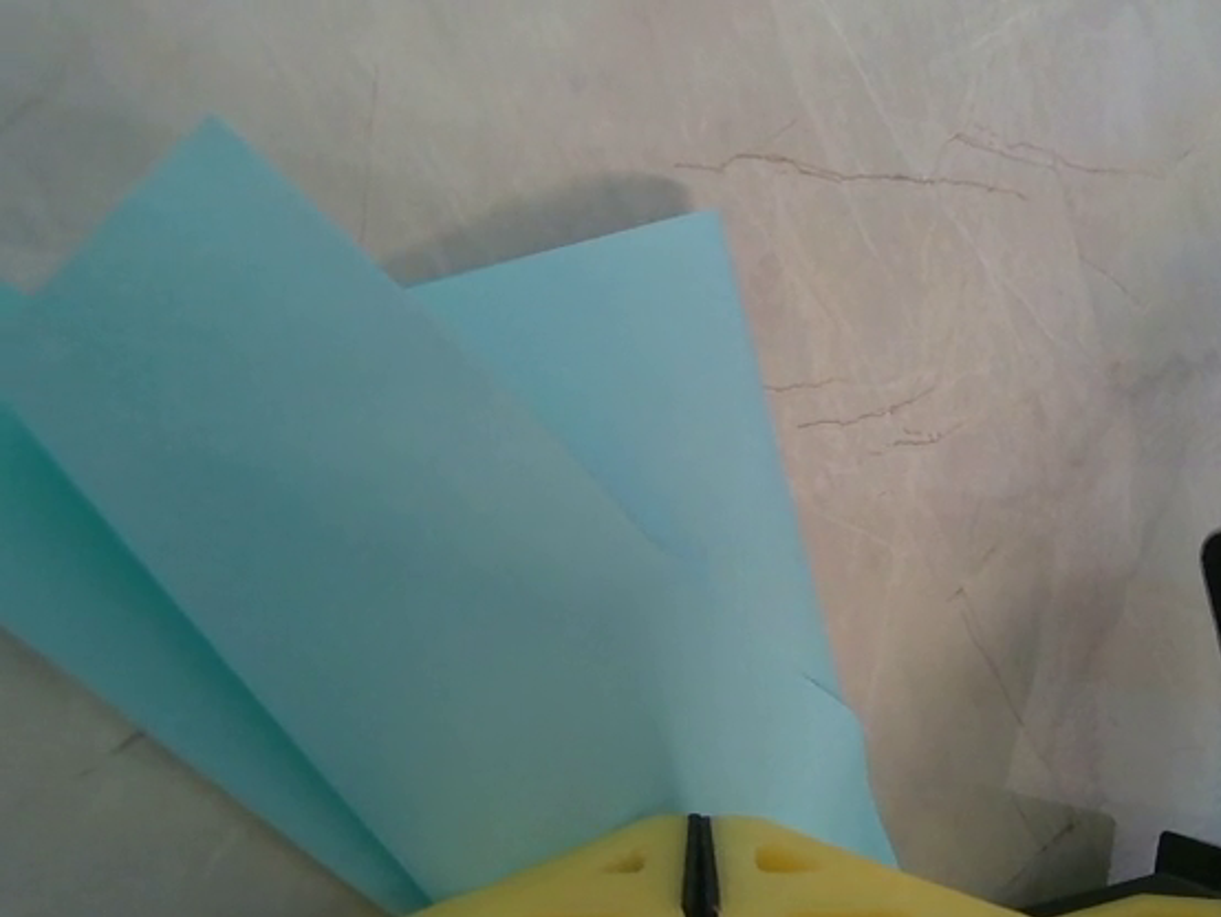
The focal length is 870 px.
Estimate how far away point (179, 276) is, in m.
0.06
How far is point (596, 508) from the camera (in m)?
0.08
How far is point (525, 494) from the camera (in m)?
0.08
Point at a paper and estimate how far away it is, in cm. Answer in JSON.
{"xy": [496, 671], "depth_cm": 7.8}
